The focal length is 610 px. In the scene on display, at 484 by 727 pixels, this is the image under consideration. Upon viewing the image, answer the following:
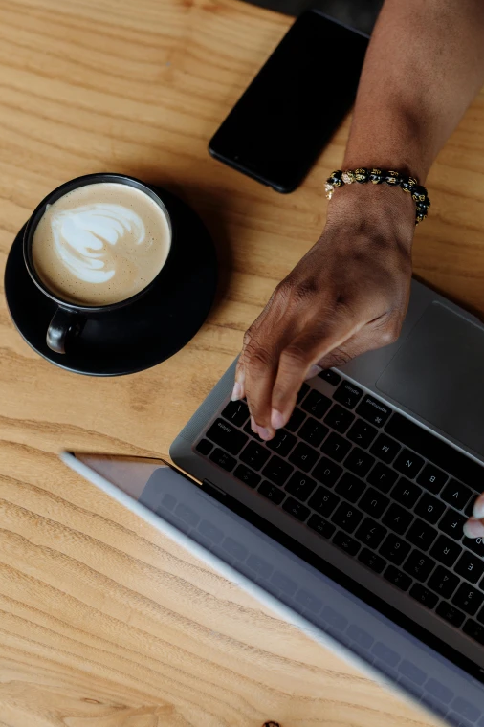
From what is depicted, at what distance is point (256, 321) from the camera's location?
507 millimetres

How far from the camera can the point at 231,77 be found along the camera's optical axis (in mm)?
644

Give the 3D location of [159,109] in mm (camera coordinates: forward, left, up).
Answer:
(640, 87, 266)

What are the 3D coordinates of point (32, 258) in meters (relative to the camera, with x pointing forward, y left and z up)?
(0.52, 0.18, 0.09)

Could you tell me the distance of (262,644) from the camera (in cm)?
52

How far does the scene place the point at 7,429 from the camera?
1.86 feet

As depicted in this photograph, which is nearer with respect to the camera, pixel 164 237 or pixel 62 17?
pixel 164 237

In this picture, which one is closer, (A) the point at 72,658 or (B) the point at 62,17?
(A) the point at 72,658

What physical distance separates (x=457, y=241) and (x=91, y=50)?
0.44m

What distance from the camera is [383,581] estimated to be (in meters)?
0.50

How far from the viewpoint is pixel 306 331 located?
462 mm

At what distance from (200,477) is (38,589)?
0.57ft

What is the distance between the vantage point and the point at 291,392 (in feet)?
1.45

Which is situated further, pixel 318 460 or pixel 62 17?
pixel 62 17

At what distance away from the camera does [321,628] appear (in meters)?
0.51

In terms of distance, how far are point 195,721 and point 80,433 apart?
0.87 ft

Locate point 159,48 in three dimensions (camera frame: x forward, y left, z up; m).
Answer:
(0.66, 0.09, 0.34)

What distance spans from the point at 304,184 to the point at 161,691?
485 millimetres

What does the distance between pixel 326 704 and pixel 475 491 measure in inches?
8.6

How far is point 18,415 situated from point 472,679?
0.45m

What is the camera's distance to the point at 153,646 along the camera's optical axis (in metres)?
0.52
